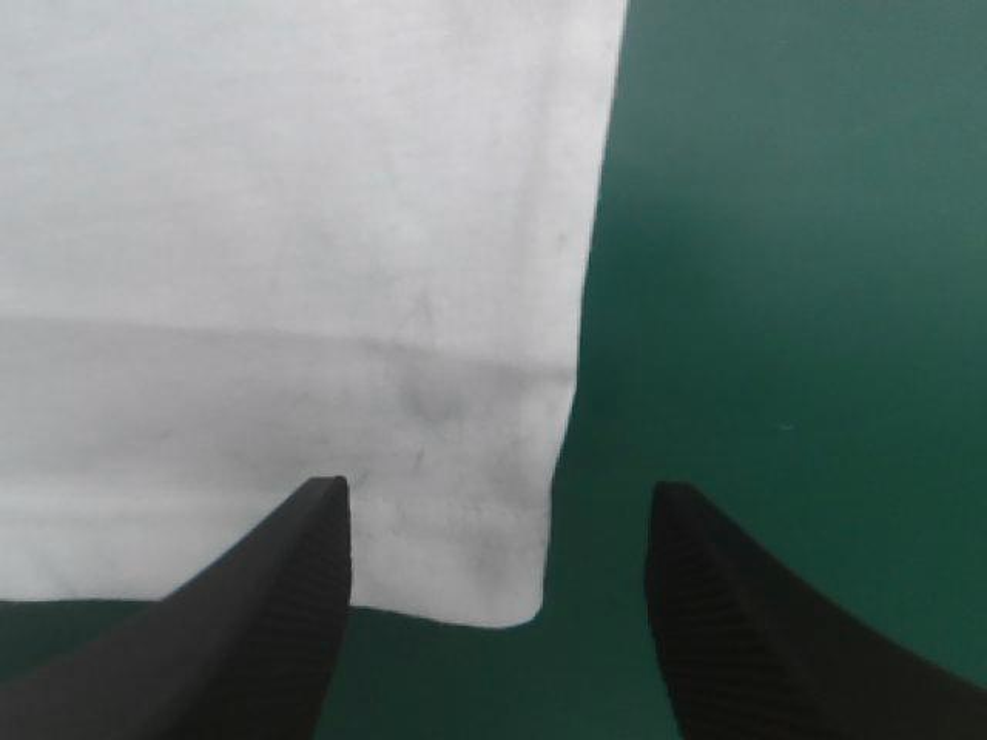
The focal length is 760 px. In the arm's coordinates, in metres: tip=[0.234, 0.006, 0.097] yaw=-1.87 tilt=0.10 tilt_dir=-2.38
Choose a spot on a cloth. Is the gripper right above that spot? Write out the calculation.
Cloth: at (296, 222)
Going straight down, the gripper lands at: (489, 459)
Error right in the picture ≈ -0.032 m
Error up in the picture ≈ 0.046 m
Picture right, in the arm's axes = (cos(yaw), sin(yaw)) = (cos(-1.87), sin(-1.87)) = (-0.295, -0.956)
Picture up, in the arm's axes = (-sin(yaw), cos(yaw)) = (0.956, -0.295)
Move = error right × picture right + error up × picture up = -0.032 × (-0.295, -0.956) + 0.046 × (0.956, -0.295) = (0.053, 0.017) m
New position = tip + move = (0.234, 0.006) + (0.053, 0.017) = (0.287, 0.023) m
Distance to move = √(0.053² + 0.017²) = 0.056 m
Lined up (within 0.02 m)? 0.056 ≥ 0.02, so no
